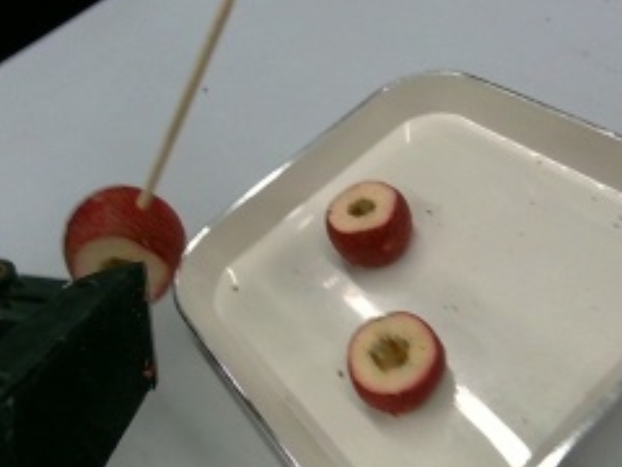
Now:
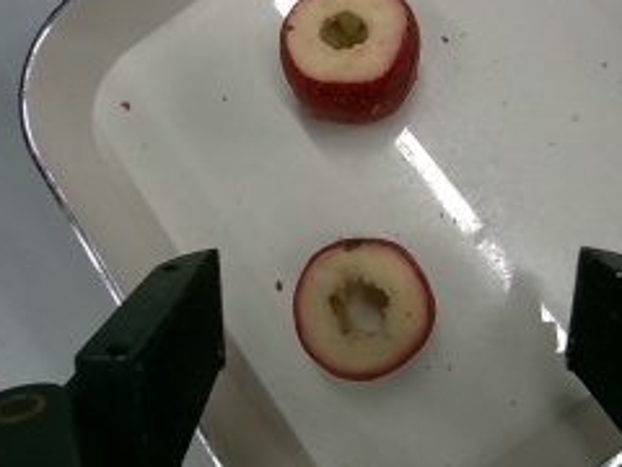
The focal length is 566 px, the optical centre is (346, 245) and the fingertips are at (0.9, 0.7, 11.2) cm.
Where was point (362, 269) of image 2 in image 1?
[389, 329]
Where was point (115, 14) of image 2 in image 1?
[229, 237]
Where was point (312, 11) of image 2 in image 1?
[342, 202]
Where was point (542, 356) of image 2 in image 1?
[539, 384]
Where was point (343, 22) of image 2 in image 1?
[361, 207]
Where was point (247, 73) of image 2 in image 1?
[310, 257]
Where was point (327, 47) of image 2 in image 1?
[352, 216]
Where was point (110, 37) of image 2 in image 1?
[226, 251]
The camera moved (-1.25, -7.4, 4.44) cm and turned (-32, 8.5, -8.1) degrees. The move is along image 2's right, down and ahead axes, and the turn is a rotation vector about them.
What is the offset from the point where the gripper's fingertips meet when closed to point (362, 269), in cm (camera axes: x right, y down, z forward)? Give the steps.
In image 1: (389, 329)
Lens distortion: small
With the camera's turn undone = (389, 329) rotated by (32, -8.5, 8.1) degrees = (314, -2)
Disparity in y = -2 − 269 = -271 px
Pixels from centre = -2 − 245 = -247 px
Depth = (focal length × move down − pixels from centre × move ahead) / disparity = (566 × (-7.4) − (-247) × 4.44) / (-271) = (-4188.4 − (-1096.68)) / (-271) = -3091.72 / (-271) = 11.4 cm
Right of the camera = (x − centre x) × depth / focal length = (362 − 346) × 11.4 / 566 = 0.3 cm
Down from the camera = (y − centre y) × depth / focal length = (269 − 245) × 11.4 / 566 = 0.5 cm
Offset = (right, down, depth) − fingertips = (0.3, 0.5, 11.4) − (0.9, 0.7, 11.2) = (-0.6, -0.2, 0.2) cm
If I closed now, would that point be between the fingertips? yes
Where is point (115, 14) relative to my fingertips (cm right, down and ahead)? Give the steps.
In image 1: (229, 237)
Lens distortion: small
With the camera's turn undone = (229, 237) rotated by (32, -8.5, 8.1) degrees = (131, -160)
Disparity in y = -160 − 14 = -174 px
Pixels from centre = -160 − 245 = -405 px
Depth = (focal length × move down − pixels from centre × move ahead) / disparity = (566 × (-7.4) − (-405) × 4.44) / (-174) = (-4188.4 − (-1798.2)) / (-174) = -2390.2 / (-174) = 13.7 cm
Right of the camera = (x − centre x) × depth / focal length = (115 − 346) × 13.7 / 566 = -5.6 cm
Down from the camera = (y − centre y) × depth / focal length = (14 − 245) × 13.7 / 566 = -5.6 cm
Offset = (right, down, depth) − fingertips = (-5.6, -5.6, 13.7) − (0.9, 0.7, 11.2) = (-6.5, -6.3, 2.5) cm
If I closed now, would that point be between the fingertips? no
